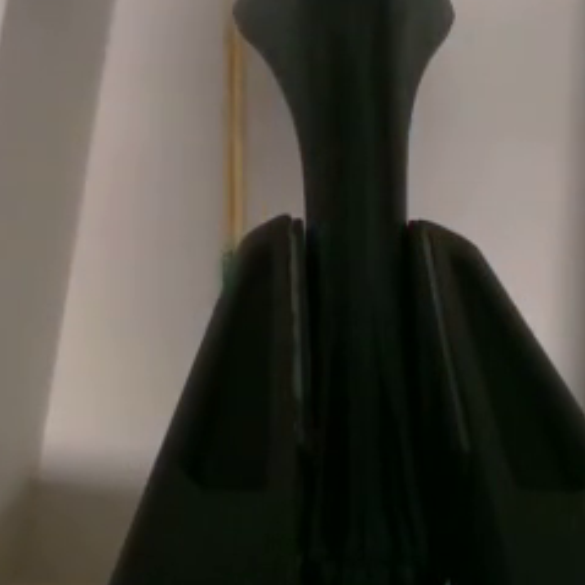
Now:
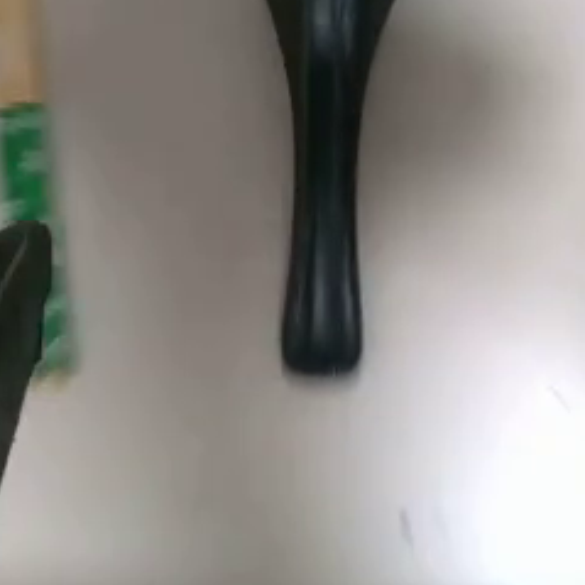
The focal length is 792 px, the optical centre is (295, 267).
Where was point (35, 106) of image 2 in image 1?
[242, 250]
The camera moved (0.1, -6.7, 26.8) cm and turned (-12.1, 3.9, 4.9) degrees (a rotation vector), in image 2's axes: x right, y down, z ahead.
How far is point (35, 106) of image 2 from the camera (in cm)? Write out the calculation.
Same point in image 1: (242, 250)
Lens distortion: small
Corrected for the turn = (242, 250) rotated by (12.1, -3.9, -4.9) degrees = (177, 86)
Disparity in x = 177 - 35 = 142 px
Pixels from centre = 177 - 295 = -118 px
Depth = (focal length * move right - pixels from centre * move ahead) / disparity = (792 * 0.1 - (-118) * 26.8) / 142 = (79.2 - (-3162.4)) / 142 = 3241.6 / 142 = 22.8 cm
